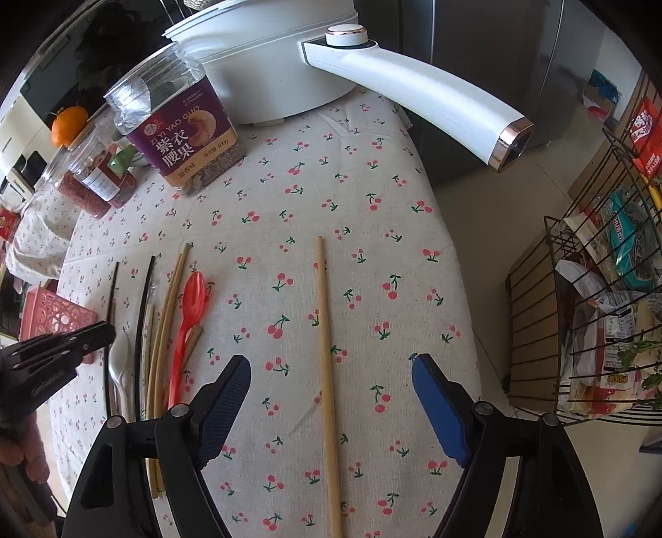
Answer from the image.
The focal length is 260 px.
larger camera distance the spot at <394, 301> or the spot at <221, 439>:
The spot at <394, 301>.
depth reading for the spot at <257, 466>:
5.8 inches.
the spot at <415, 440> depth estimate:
5.4 inches.
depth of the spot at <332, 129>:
9.5 inches.
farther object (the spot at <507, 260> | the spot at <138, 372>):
The spot at <507, 260>.
